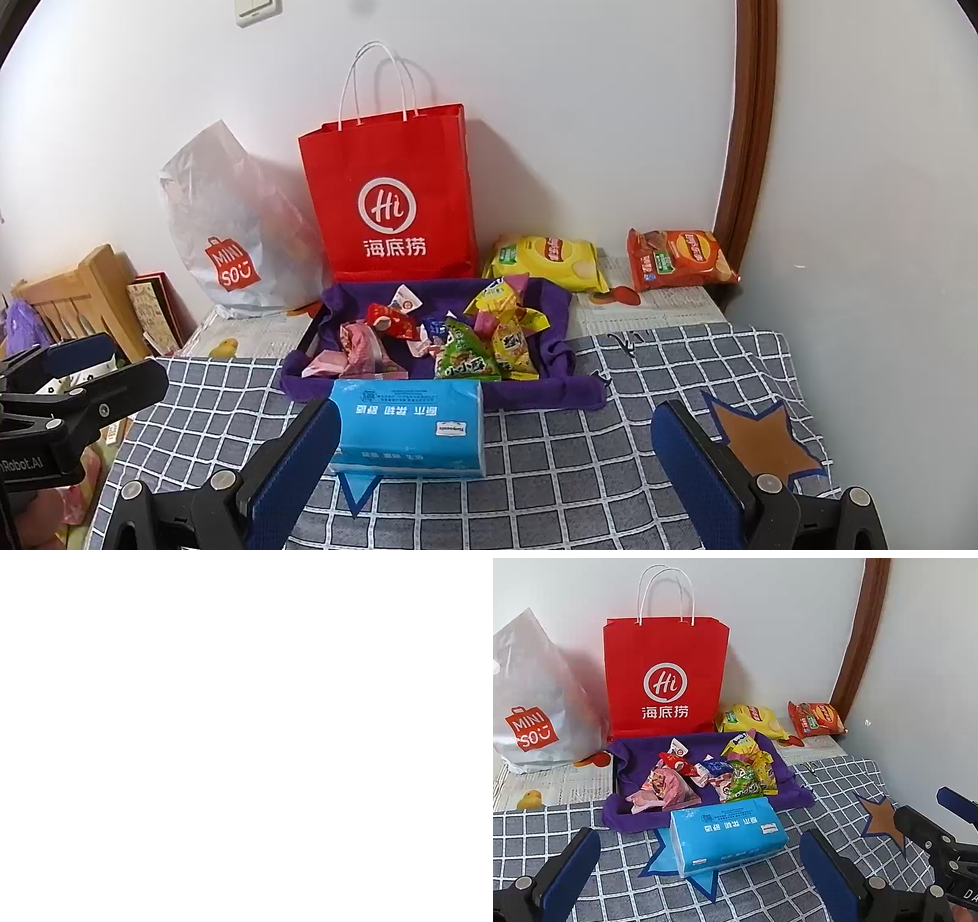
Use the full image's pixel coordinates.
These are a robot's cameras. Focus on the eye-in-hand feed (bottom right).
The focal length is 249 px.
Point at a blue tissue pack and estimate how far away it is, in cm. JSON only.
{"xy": [728, 835], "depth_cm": 32.3}
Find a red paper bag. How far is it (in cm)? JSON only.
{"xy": [664, 675], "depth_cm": 44.6}
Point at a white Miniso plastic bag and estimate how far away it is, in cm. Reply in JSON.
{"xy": [527, 698], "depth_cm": 33.7}
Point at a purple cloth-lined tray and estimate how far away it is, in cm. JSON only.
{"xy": [631, 759], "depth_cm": 49.9}
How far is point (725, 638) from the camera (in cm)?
41.5
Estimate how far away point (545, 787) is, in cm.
42.2
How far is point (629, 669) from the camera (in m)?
0.422
